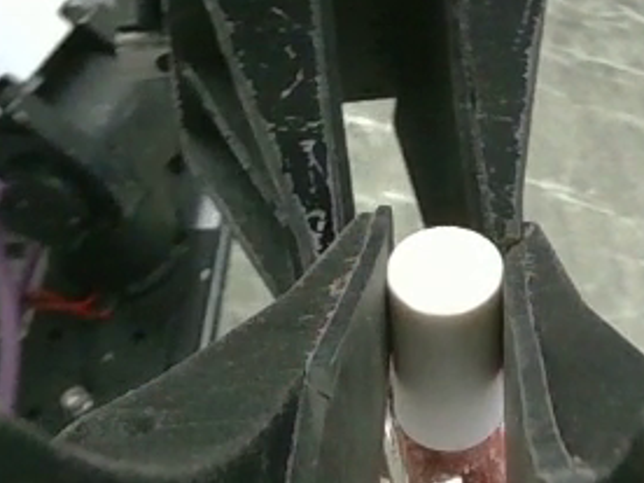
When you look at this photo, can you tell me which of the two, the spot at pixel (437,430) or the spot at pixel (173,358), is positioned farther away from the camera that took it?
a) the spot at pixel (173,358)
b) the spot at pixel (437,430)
a) the spot at pixel (173,358)
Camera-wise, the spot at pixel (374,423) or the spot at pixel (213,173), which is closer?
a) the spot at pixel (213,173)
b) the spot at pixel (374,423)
b) the spot at pixel (374,423)
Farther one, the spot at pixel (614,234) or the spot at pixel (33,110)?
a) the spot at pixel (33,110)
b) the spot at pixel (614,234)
b) the spot at pixel (614,234)
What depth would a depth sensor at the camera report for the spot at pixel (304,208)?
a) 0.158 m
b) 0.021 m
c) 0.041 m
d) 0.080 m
a) 0.158 m
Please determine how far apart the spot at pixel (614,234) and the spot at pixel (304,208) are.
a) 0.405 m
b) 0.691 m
a) 0.405 m
